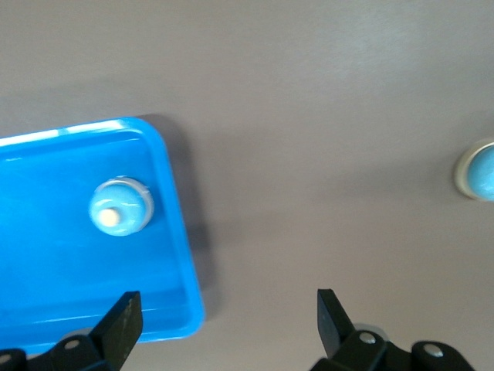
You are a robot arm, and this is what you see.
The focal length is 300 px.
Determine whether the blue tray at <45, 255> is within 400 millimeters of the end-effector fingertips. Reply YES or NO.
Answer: YES.
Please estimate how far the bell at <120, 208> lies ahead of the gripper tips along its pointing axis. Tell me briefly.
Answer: Roughly 147 millimeters.
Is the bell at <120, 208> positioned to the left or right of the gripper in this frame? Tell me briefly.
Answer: My answer: left.
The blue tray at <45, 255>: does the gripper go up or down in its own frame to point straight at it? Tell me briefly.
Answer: Move the gripper down.
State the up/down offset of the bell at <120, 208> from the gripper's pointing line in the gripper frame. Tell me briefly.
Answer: Move 21 millimeters up.
